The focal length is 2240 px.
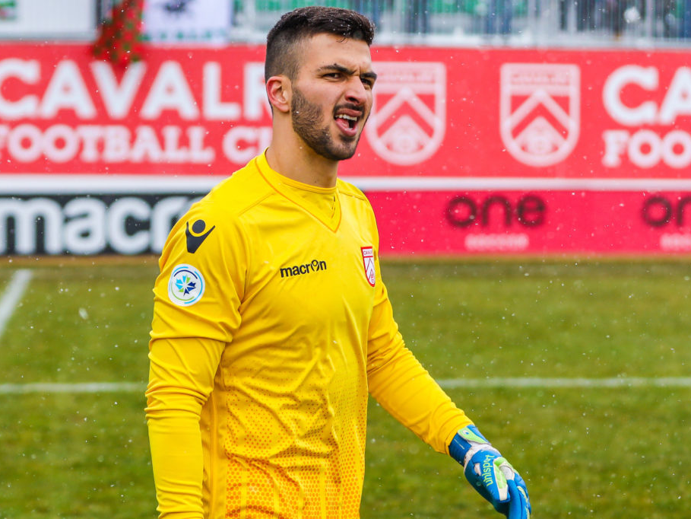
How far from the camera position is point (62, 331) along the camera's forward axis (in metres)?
20.2

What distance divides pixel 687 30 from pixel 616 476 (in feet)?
30.3

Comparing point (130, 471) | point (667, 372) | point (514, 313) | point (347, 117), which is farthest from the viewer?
point (514, 313)

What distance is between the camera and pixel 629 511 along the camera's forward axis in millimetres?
11526

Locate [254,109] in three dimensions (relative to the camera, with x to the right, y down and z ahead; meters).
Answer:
(-0.73, -1.20, 17.86)

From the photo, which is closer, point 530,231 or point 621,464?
point 621,464

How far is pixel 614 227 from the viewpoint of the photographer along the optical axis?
1836cm

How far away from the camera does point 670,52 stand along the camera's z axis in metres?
18.1

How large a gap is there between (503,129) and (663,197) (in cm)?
159

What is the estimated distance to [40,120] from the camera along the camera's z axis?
17.6 meters

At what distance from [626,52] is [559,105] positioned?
682 mm

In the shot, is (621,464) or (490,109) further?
(490,109)

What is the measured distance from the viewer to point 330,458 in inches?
212

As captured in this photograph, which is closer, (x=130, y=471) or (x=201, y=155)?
(x=130, y=471)

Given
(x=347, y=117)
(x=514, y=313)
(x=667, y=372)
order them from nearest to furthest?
(x=347, y=117) < (x=667, y=372) < (x=514, y=313)

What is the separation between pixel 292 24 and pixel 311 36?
0.08 meters

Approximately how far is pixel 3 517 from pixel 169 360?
6.55 metres

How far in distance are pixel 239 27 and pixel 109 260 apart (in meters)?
3.42

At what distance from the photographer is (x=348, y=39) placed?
5.11m

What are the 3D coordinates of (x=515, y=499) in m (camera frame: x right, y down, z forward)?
(0.40, 0.57, 5.27)

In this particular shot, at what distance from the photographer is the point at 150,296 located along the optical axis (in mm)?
23574

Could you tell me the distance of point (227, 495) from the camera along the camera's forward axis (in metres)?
5.12

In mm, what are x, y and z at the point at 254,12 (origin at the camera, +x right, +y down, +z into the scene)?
(-856, -2316, 20983)
